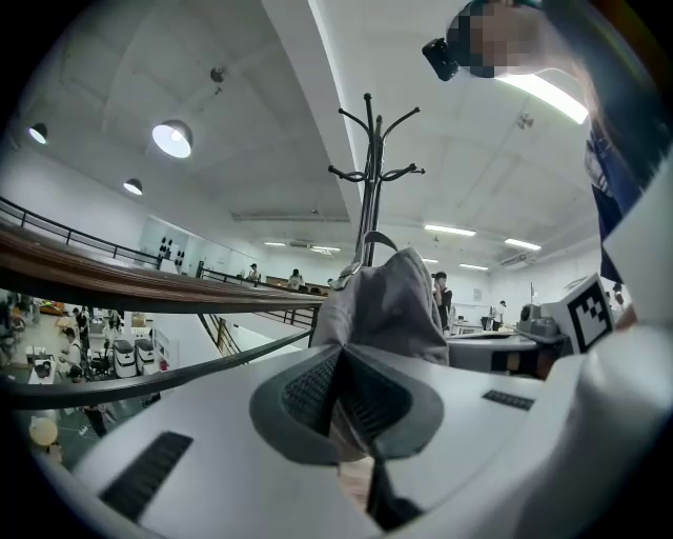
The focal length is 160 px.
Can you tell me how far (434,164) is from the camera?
2324 mm

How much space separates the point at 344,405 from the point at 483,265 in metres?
7.39

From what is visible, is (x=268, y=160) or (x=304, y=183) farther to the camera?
(x=304, y=183)

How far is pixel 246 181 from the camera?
3553 millimetres

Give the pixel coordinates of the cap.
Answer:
(386, 306)

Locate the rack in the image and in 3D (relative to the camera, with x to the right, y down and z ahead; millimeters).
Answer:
(371, 178), at (95, -263, 421)

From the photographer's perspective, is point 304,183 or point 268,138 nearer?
point 268,138

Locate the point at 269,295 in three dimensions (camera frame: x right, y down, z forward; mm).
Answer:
(-258, 99, 559)

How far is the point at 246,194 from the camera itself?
159.98 inches

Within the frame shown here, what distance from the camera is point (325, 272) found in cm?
564.0

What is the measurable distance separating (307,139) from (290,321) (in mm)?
3857

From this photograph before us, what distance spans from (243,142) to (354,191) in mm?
2746

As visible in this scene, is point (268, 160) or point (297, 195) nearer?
point (268, 160)

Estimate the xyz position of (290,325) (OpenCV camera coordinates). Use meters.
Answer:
(-1.145, 1.358, 3.568)

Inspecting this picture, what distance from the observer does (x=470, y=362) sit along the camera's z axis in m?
0.11

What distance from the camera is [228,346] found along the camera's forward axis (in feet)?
12.57

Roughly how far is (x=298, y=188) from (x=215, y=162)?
220.9 cm

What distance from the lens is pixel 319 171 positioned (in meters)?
3.05

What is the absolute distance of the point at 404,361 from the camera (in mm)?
79
